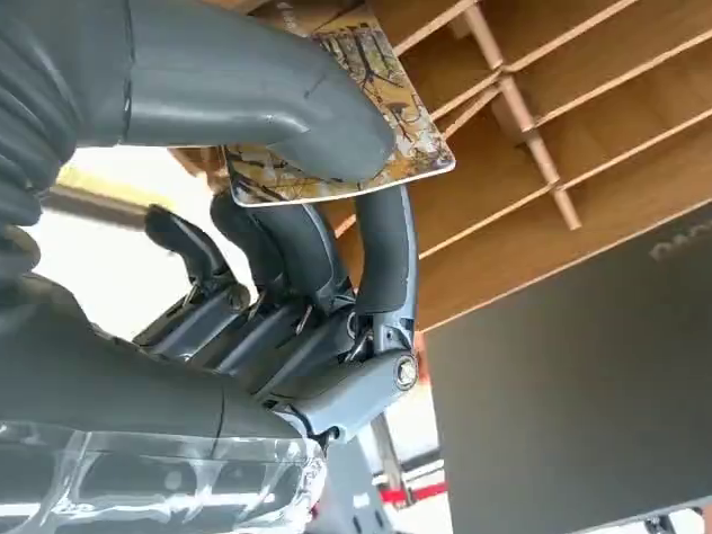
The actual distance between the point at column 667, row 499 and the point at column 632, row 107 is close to 16 cm.
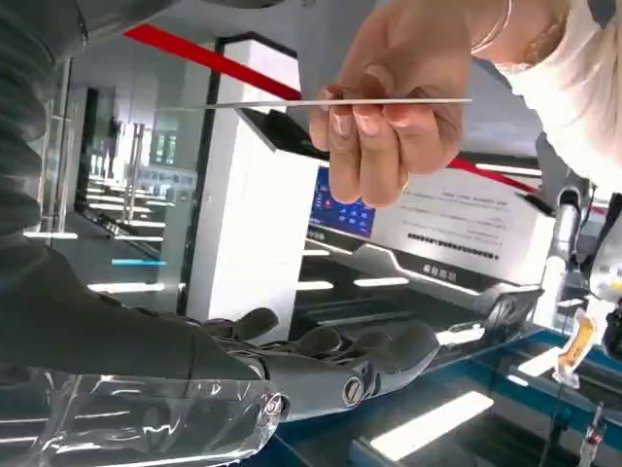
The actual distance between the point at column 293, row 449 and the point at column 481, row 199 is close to 514 cm.
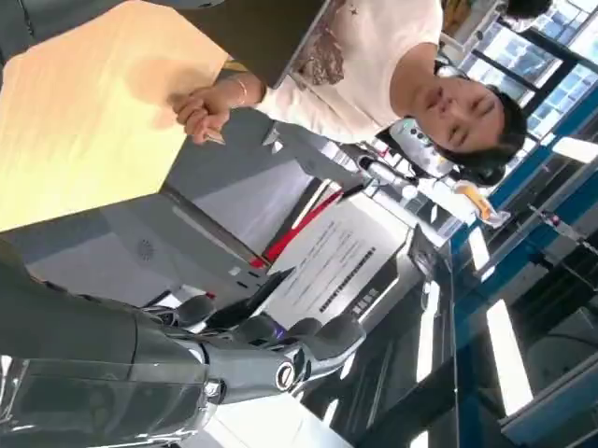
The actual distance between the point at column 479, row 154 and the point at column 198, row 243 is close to 117 cm.
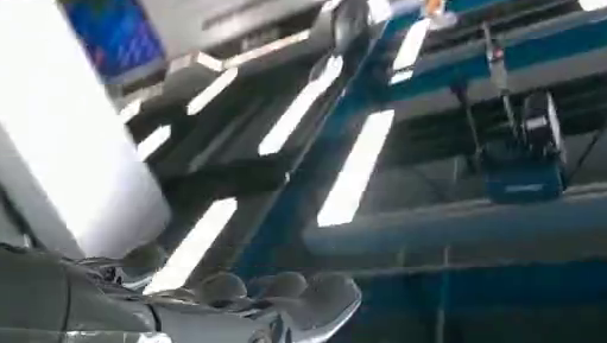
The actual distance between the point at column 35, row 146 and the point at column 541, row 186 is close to 280 cm.
